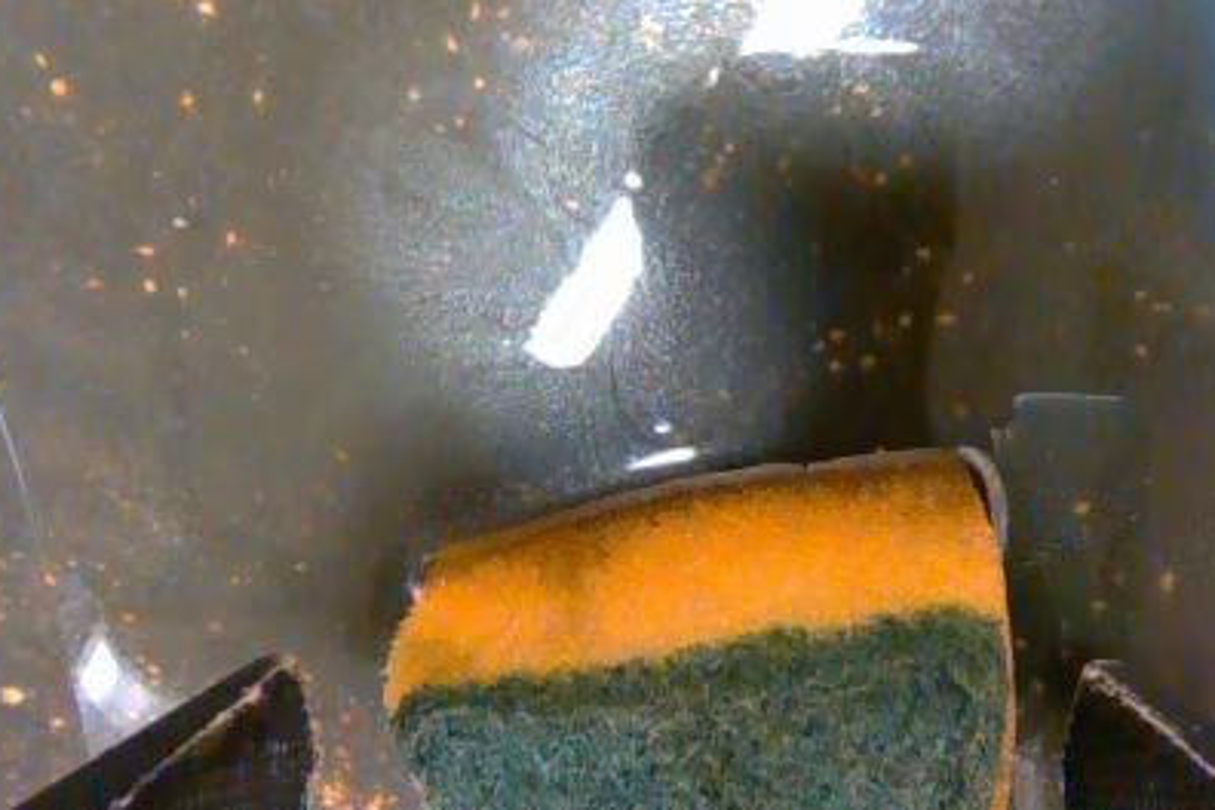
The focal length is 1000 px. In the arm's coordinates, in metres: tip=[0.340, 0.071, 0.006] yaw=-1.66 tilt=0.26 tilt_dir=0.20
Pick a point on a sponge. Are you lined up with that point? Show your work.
Sponge: pixel (704, 673)
Going straight down, the gripper lands at: (682, 714)
Offset right in the picture ≈ 0.002 m
Offset up in the picture ≈ 0.010 m
Picture right, in the arm's axes = (cos(yaw), sin(yaw)) = (cos(-1.66), sin(-1.66)) = (-0.089, -0.996)
Picture up, in the arm's axes = (-sin(yaw), cos(yaw)) = (0.996, -0.089)
Move = offset right * picture right + offset up * picture up = 0.002 * (-0.089, -0.996) + 0.010 * (0.996, -0.089) = (0.010, -0.003) m
Goal = tip + move = (0.340, 0.071) + (0.010, -0.003) = (0.350, 0.068) m
Length of the move = sqrt(0.010^2 + (-0.003)^2) = 0.010 m
Lined up (within 0.02 m)? 0.010 < 0.02, so yes
